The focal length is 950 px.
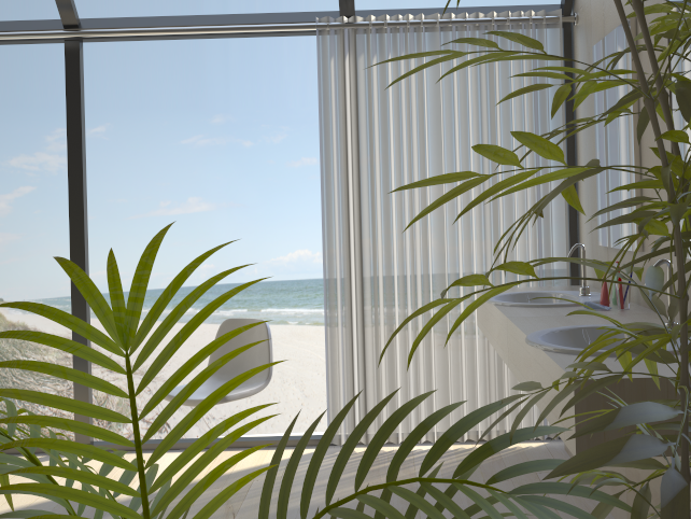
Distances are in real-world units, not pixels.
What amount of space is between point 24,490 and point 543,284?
12.9 feet

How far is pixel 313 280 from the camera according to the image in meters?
15.1

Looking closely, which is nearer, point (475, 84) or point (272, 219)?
point (475, 84)

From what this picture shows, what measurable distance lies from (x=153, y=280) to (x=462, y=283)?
1434cm

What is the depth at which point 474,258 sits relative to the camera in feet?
15.1

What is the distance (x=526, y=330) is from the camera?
2.98m

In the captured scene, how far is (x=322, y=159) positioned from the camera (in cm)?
463

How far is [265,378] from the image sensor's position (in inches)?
171

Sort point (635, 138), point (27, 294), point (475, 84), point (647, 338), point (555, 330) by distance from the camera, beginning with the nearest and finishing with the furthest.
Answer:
point (647, 338), point (555, 330), point (635, 138), point (475, 84), point (27, 294)

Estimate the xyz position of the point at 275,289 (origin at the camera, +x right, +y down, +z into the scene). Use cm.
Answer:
(-110, 46, 1510)

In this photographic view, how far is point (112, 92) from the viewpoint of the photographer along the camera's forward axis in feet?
48.0

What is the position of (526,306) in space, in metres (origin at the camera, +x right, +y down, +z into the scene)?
(0.69, 0.18, 3.63)

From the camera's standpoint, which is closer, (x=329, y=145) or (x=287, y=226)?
(x=329, y=145)

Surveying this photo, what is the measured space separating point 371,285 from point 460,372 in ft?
1.95

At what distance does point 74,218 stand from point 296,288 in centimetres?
1035

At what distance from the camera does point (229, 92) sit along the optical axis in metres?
14.9

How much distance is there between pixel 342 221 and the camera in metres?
4.65

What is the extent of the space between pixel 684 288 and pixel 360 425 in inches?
14.9

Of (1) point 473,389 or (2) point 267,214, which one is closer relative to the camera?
(1) point 473,389

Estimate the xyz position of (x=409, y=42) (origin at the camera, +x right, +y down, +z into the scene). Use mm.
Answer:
(308, -1045, 4531)

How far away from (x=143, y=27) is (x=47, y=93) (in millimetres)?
10313

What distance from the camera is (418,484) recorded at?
4080 mm

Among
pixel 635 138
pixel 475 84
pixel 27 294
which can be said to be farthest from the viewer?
pixel 27 294
